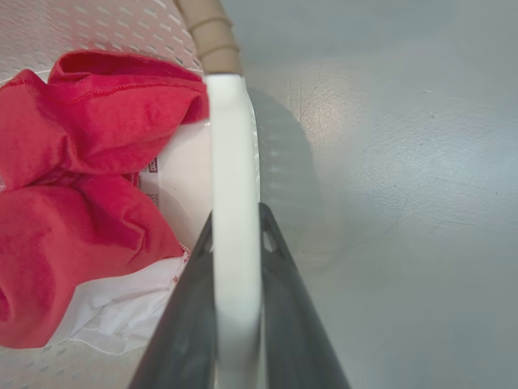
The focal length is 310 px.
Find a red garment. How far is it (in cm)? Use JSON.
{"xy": [22, 205], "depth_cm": 15.9}
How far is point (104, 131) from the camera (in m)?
0.181
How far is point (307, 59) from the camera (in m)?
0.208
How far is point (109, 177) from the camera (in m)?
0.185
